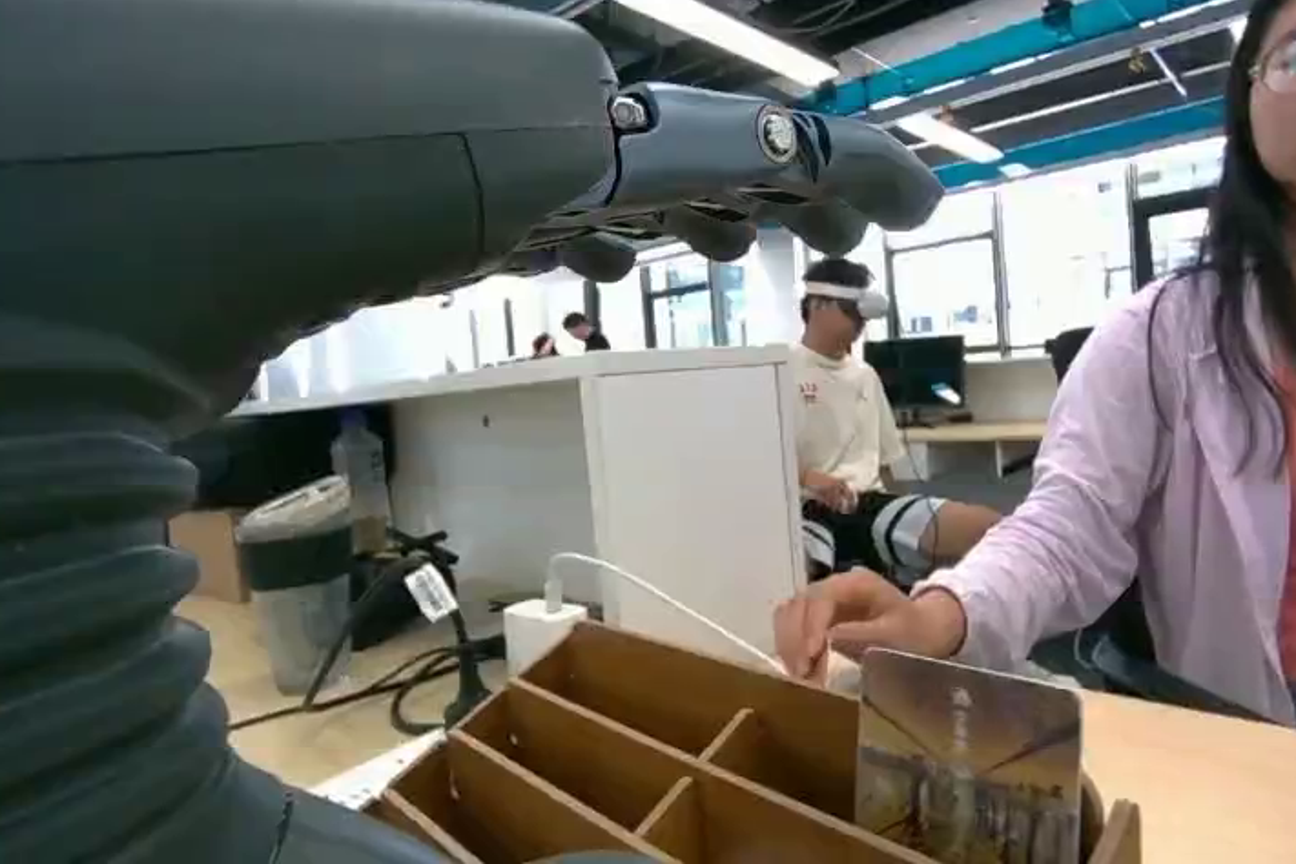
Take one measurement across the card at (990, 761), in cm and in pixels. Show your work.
Actual size ≈ 5.3 cm
Endpoints: (858, 754), (1080, 767)
Apparent size = √((1080 − 858)² + (767 − 754)²) = 222 px
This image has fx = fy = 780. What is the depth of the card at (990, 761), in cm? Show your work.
Depth = focal length × actual size / apparent size = 780 × 5.3 / 222 = 18.6 cm
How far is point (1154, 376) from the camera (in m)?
0.648
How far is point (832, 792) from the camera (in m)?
0.211
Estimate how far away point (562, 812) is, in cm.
21.2
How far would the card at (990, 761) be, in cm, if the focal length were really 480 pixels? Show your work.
Depth = focal length × actual size / apparent size = 480 × 5.3 / 222 = 11.5 cm
